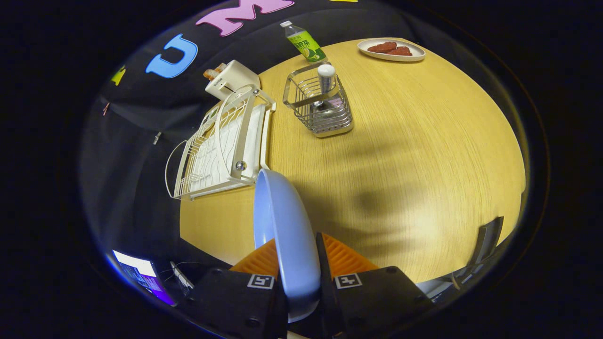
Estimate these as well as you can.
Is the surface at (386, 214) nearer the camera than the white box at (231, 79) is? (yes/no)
yes

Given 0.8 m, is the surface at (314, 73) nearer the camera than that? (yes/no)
yes

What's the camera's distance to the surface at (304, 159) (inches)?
9.8 in

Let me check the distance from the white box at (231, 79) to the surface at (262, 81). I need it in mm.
168 mm

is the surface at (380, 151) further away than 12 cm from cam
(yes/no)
yes

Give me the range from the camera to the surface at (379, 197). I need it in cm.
17.4 cm

